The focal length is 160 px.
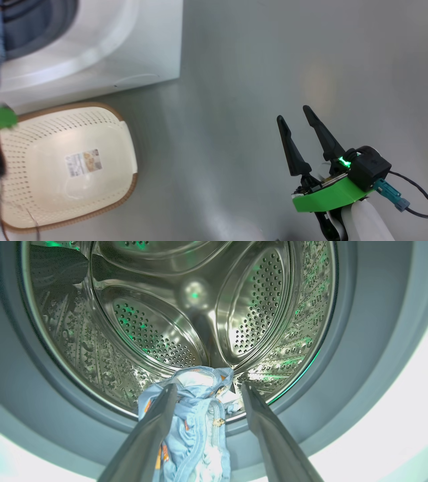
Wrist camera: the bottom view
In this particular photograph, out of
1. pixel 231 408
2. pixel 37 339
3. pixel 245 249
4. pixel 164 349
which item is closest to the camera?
pixel 37 339

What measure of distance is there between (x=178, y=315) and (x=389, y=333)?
38.8cm

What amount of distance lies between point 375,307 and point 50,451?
0.886 feet

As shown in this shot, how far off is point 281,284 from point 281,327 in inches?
3.88

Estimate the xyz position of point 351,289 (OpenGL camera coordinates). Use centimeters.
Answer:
(10.9, 5.4, -12.3)

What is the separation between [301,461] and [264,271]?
1.303 ft

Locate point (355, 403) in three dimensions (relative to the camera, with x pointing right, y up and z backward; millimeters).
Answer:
(112, -36, -124)

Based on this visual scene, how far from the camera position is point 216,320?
1.367 feet

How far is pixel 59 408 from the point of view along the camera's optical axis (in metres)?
0.142

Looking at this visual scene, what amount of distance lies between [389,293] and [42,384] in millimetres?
268

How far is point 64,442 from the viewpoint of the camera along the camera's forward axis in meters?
0.133

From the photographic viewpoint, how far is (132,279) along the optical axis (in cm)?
36.8

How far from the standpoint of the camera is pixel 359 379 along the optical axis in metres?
0.121

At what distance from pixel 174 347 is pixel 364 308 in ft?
1.320

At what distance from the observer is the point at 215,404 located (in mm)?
217

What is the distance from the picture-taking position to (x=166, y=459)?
16.4cm

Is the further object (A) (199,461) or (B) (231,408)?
(B) (231,408)

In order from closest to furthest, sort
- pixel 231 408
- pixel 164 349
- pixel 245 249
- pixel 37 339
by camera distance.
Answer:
pixel 37 339 < pixel 231 408 < pixel 245 249 < pixel 164 349

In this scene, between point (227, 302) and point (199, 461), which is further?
point (227, 302)

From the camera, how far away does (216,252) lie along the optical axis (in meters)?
0.334

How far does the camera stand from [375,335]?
0.355 feet

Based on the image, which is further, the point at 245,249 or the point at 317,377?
the point at 245,249

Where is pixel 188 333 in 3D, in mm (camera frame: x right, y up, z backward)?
(-64, 64, -436)
